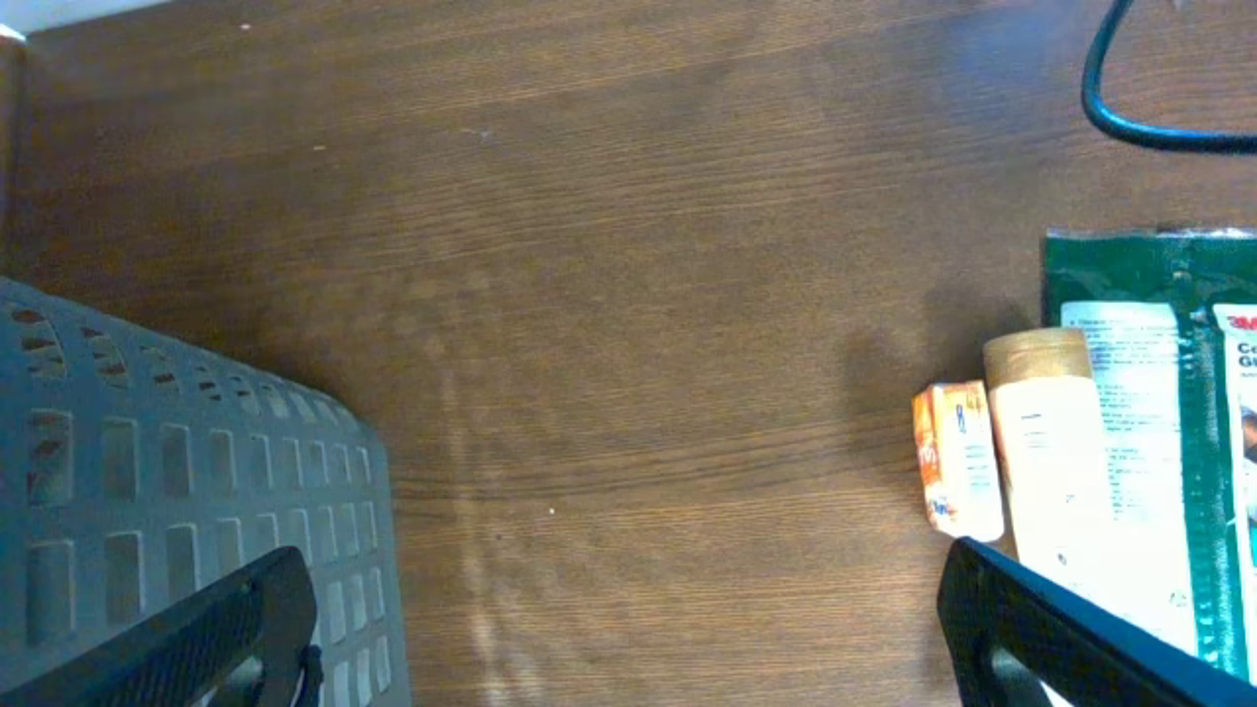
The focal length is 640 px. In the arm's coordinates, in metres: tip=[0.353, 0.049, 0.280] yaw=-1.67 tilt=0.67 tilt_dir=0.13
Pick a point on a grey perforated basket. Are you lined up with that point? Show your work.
Grey perforated basket: pixel (185, 462)
Spot straight below the gripper: (713, 505)
Offset right in the image ≈ -0.176 m
Offset up in the image ≈ 0.019 m
Image right, in the arm's axes = (cos(yaw), sin(yaw)) = (cos(-1.67), sin(-1.67)) = (-0.099, -0.995)
Image up, in the arm's axes = (-sin(yaw), cos(yaw)) = (0.995, -0.099)
Move = offset right × image right + offset up × image up = -0.176 × (-0.099, -0.995) + 0.019 × (0.995, -0.099) = (0.036, 0.173) m
New position = tip + move = (0.353, 0.049) + (0.036, 0.173) = (0.389, 0.222) m
Length of the move = √(0.036² + 0.173²) = 0.177 m
Lined up (within 0.02 m)? 0.177 ≥ 0.02, so no
